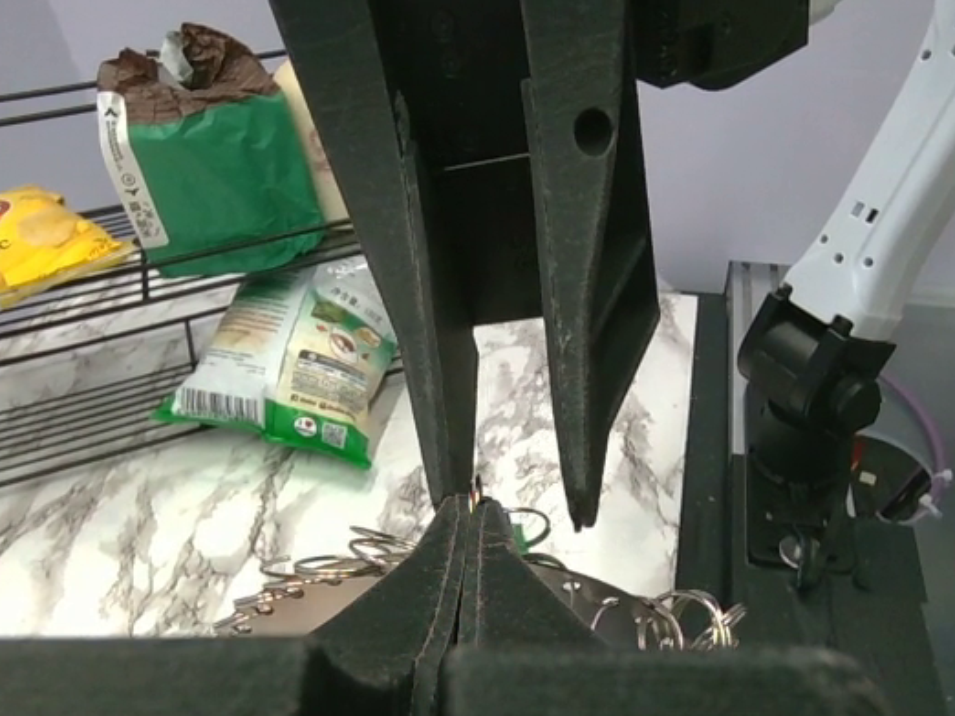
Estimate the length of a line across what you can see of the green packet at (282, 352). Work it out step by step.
Real span: about 13.6 cm
Edge pixels: (263, 436), (301, 272)
Apparent span = sqrt((301 - 263)^2 + (436 - 272)^2) = 168 px
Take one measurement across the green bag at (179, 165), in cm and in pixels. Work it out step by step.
Real span: about 13.0 cm
Edge pixels: (117, 191), (292, 121)
Apparent span = sqrt((292 - 117)^2 + (191 - 121)^2) = 188 px
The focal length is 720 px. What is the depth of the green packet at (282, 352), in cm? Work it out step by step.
Depth = focal length * real span / apparent span = 720 * 13.6 / 168 = 58.3 cm
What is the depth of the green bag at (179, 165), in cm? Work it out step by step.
Depth = focal length * real span / apparent span = 720 * 13.0 / 188 = 49.8 cm
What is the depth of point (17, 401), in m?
0.667
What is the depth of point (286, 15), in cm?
14.5
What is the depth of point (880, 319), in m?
0.432
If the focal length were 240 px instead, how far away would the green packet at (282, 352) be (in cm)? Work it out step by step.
Depth = focal length * real span / apparent span = 240 * 13.6 / 168 = 19.4 cm
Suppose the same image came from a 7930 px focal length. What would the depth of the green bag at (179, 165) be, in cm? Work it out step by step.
Depth = focal length * real span / apparent span = 7930 * 13.0 / 188 = 548.4 cm
